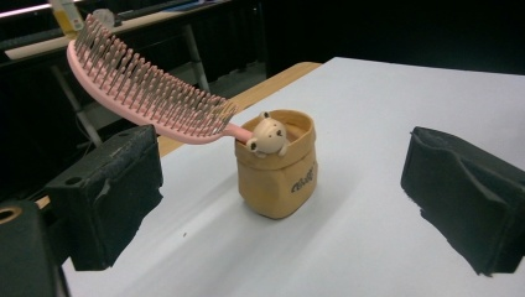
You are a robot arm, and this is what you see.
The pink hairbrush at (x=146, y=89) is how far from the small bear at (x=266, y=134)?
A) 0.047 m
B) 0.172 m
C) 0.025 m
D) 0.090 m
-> D) 0.090 m
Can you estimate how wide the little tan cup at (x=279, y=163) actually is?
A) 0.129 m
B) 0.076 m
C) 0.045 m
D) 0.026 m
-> B) 0.076 m
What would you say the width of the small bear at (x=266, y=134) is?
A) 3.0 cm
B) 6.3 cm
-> A) 3.0 cm
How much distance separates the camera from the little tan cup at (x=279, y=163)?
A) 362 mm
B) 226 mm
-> B) 226 mm
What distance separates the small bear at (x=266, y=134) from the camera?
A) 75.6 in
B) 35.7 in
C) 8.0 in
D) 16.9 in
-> C) 8.0 in
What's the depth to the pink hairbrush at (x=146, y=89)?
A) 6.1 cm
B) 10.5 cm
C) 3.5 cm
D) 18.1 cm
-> D) 18.1 cm
